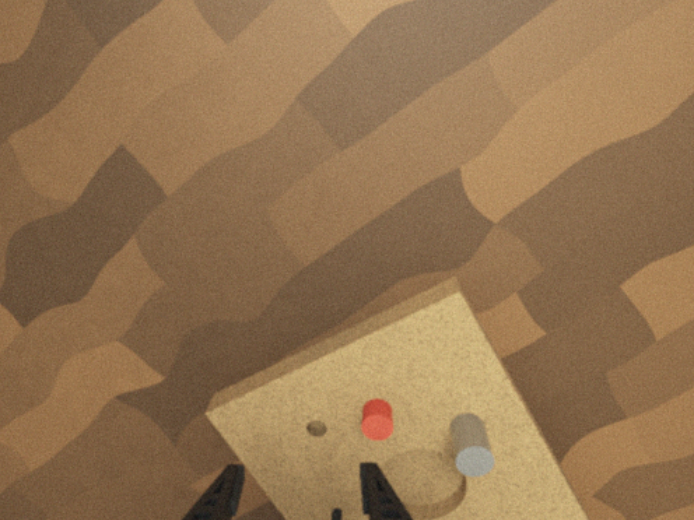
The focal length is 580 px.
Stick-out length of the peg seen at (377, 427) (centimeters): 1.1
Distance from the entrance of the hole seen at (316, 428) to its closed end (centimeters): 0.6
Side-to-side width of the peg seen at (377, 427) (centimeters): 1.3
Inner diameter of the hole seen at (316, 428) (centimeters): 0.9
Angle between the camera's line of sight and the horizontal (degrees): 69
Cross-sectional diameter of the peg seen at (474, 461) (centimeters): 1.5
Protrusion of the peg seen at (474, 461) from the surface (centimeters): 2.1
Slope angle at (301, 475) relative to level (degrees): 0
